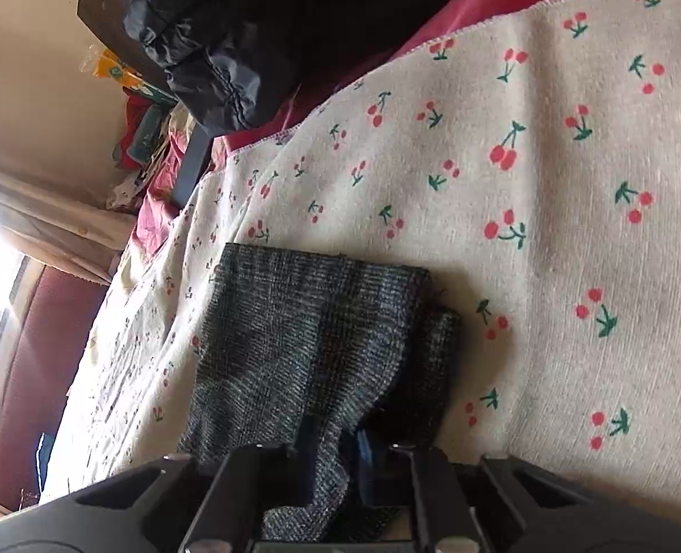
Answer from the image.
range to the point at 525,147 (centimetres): 12.9
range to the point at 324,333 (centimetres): 15.3
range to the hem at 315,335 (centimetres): 15.6
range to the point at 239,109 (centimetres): 27.7
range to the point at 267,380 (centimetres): 17.3
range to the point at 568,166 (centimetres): 11.7
